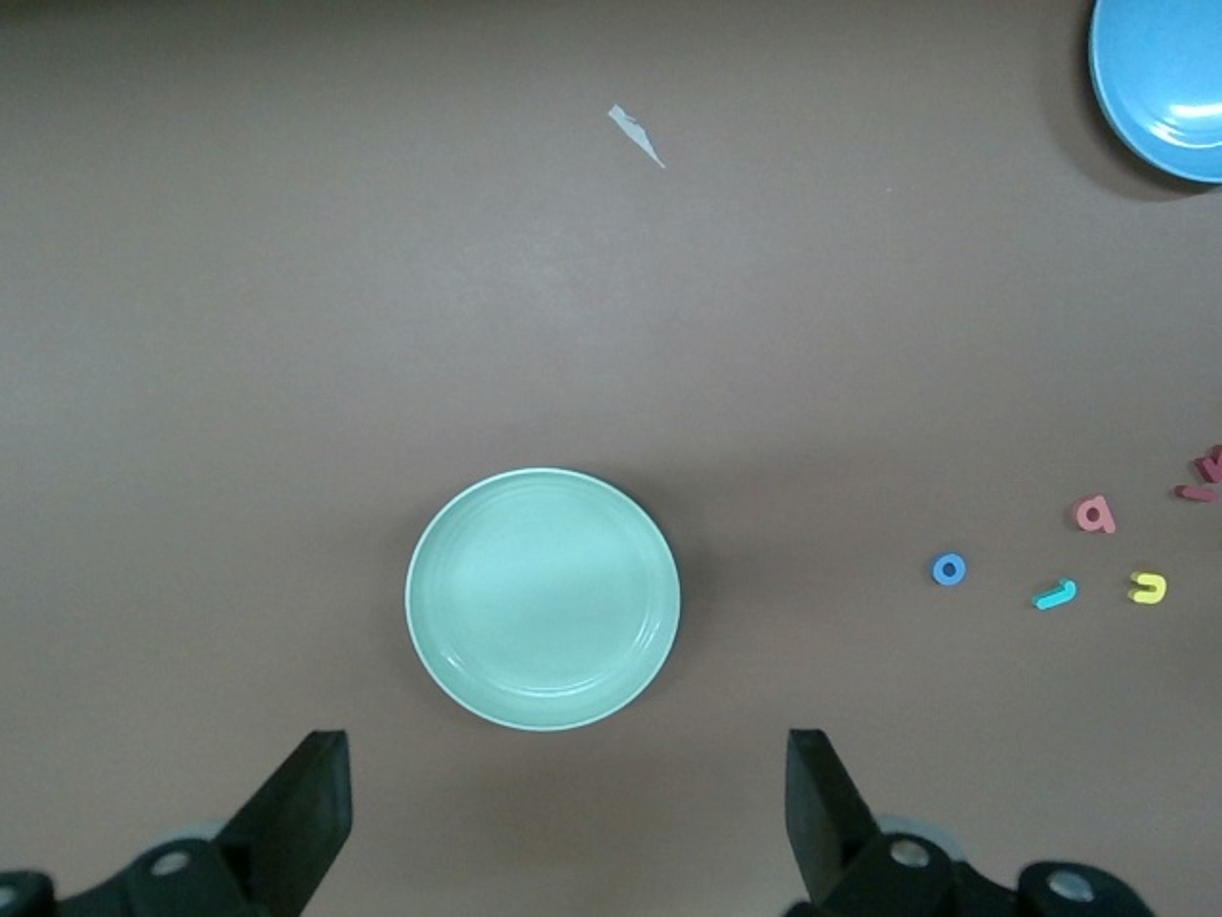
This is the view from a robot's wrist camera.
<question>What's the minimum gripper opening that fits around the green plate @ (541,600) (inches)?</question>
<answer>Roughly 7.8 inches.</answer>
